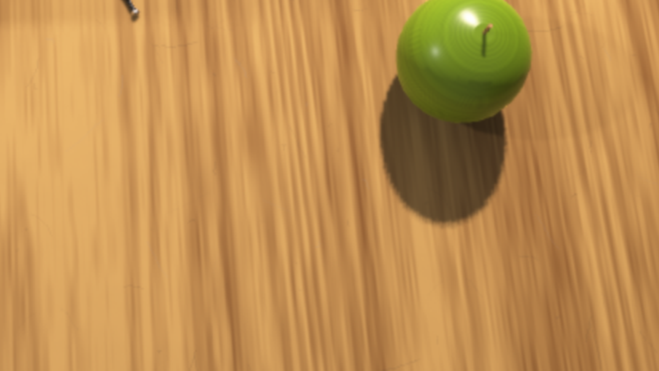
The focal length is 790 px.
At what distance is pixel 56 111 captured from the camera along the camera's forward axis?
0.47m

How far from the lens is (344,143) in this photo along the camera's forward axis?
50.2cm

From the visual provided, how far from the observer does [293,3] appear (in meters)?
0.52

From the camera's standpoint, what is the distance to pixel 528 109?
52.8cm
